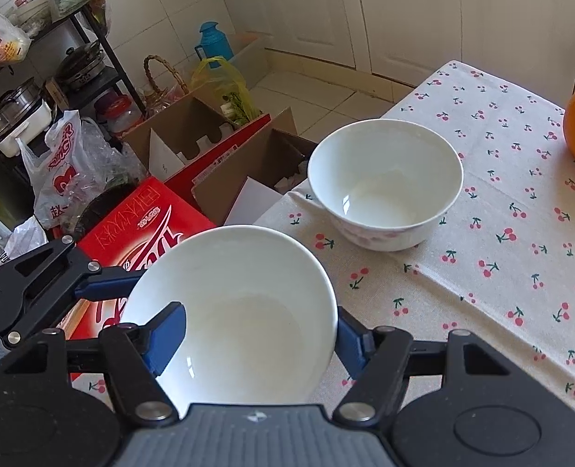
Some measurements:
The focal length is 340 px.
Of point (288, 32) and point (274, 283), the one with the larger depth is point (288, 32).
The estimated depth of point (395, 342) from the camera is 8.8 cm.
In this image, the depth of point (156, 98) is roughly 107.1 cm.
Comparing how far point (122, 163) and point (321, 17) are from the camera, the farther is point (321, 17).
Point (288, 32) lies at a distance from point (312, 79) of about 24.6 cm.
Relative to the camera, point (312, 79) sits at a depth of 146.8 cm.
